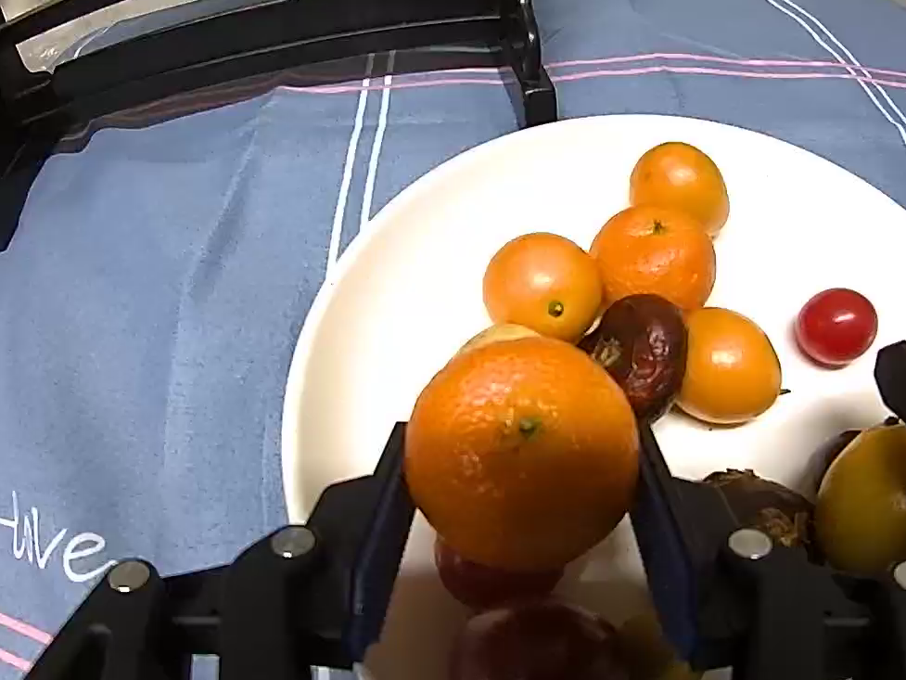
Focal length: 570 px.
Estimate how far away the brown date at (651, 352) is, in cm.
15.8
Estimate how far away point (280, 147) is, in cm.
27.0
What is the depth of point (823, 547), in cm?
12.0
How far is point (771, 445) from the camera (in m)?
0.168
